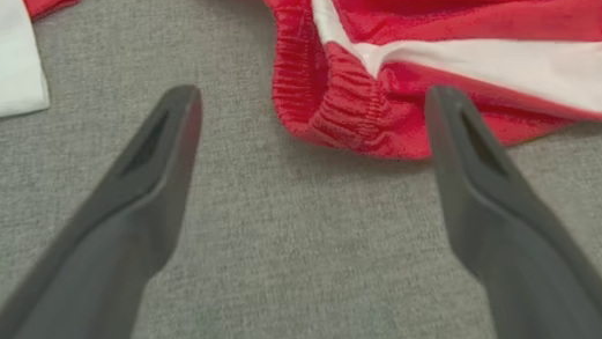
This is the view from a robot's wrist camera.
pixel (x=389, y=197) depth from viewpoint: 186 mm
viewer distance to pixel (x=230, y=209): 184 mm
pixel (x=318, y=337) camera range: 169 mm
